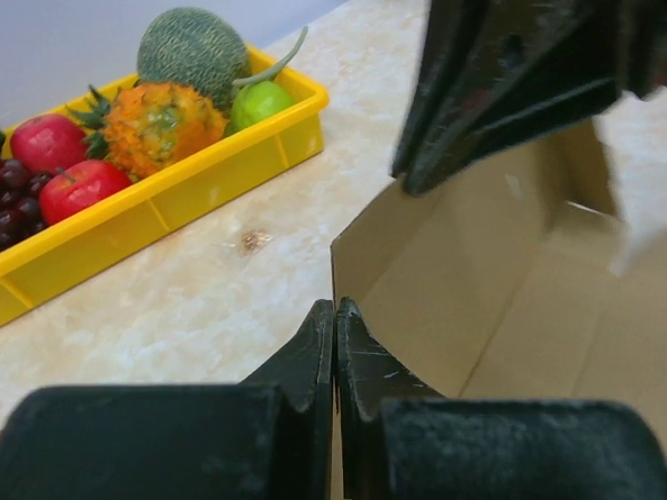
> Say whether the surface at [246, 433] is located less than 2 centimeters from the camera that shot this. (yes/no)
No
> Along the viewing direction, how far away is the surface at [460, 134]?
14.4 centimeters
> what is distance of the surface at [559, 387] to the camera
24.1 centimeters
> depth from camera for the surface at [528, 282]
28.9 centimeters
